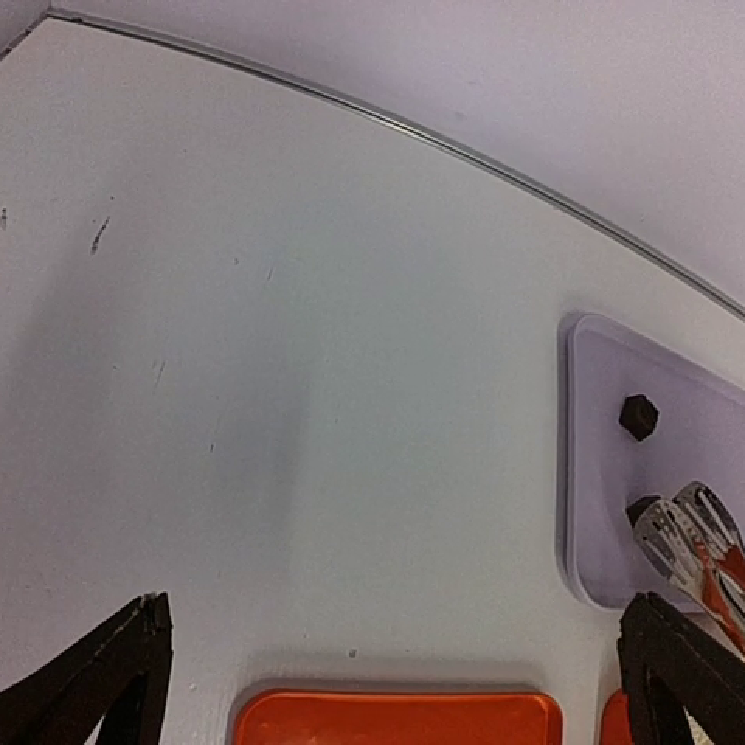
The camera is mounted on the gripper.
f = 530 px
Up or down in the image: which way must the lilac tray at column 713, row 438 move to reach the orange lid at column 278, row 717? Down.
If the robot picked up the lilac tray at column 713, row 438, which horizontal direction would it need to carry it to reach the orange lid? Left.
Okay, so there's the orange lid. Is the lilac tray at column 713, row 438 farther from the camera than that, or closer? Farther.
